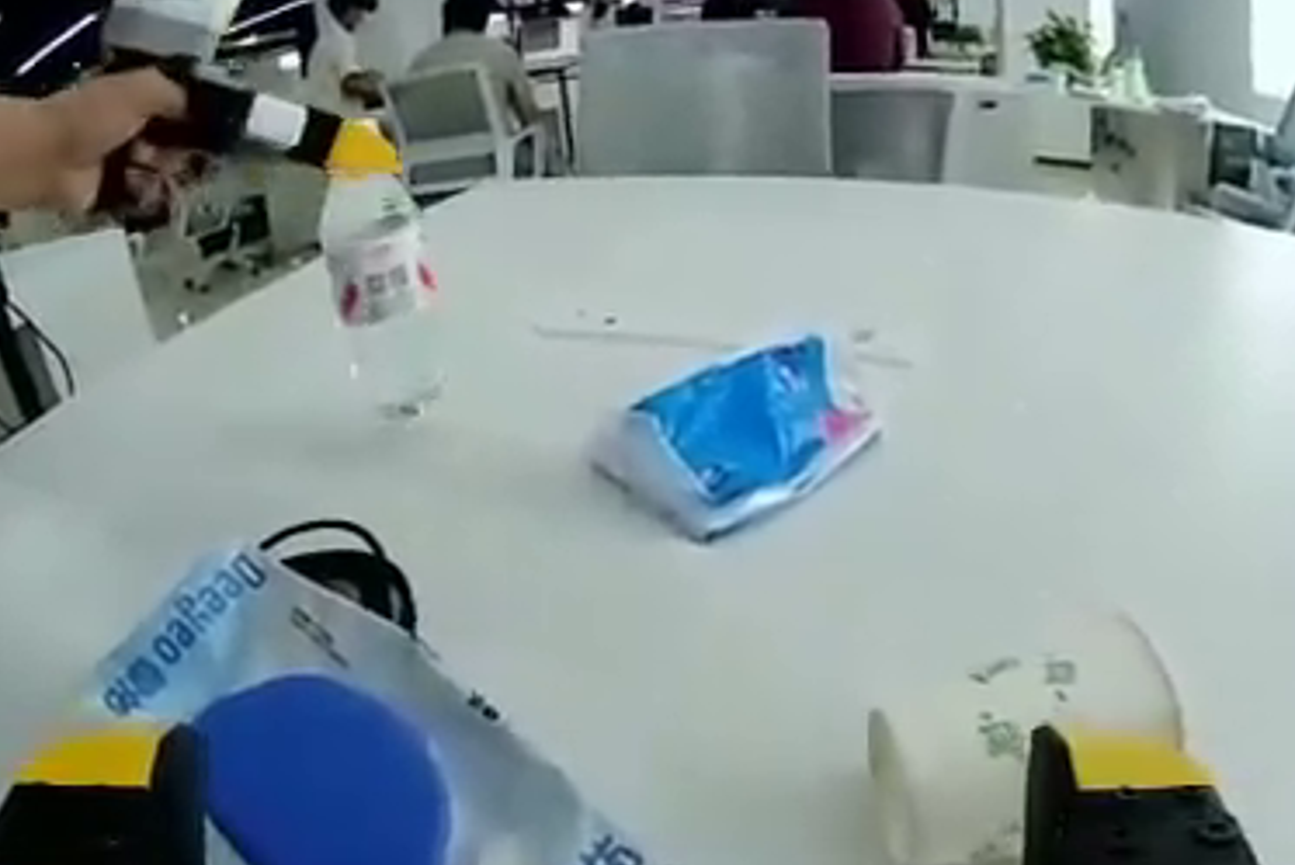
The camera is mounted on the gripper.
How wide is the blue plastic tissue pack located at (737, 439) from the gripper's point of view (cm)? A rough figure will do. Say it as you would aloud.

nine centimetres

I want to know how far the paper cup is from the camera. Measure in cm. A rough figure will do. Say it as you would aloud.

seventeen centimetres

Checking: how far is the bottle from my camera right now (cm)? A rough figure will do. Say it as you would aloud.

thirty-nine centimetres

